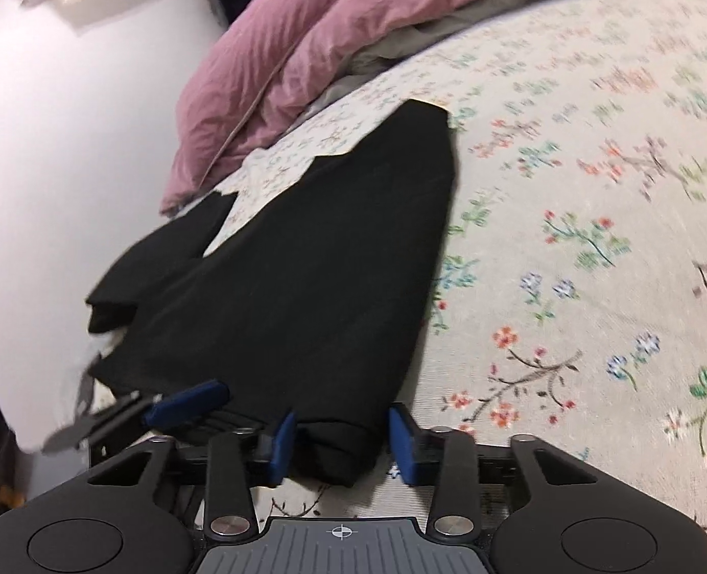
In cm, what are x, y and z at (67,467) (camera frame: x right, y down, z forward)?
(-16.0, 9.6, 14.9)

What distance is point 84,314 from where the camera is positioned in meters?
1.26

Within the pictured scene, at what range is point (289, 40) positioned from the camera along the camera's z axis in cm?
68.5

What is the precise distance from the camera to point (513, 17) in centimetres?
47.1

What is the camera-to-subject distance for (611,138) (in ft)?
0.56

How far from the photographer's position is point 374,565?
0.04 metres

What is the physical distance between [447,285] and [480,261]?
0.068ft

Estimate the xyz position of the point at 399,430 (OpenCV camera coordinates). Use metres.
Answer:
(0.014, 0.043, 0.108)

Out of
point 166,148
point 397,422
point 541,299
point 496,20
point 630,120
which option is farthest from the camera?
point 166,148

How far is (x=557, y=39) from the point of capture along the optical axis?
1.040ft

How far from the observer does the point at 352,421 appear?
125 millimetres

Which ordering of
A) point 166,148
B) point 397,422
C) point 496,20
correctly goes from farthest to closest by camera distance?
point 166,148, point 496,20, point 397,422

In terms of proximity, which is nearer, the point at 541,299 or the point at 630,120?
the point at 541,299

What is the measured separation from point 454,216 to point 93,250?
156.5 cm

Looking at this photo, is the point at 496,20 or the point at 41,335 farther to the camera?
the point at 41,335

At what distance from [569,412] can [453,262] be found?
0.337 feet

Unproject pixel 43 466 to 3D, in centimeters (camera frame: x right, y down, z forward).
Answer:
(-17.7, 9.7, 14.4)

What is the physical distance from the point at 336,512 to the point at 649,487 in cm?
11.3

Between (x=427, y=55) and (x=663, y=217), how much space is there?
0.56 m

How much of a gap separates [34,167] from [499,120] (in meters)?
1.69

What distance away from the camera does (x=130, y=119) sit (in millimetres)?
1468

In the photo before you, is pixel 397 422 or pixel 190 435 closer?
pixel 397 422

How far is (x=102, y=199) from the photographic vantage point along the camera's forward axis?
134.7cm
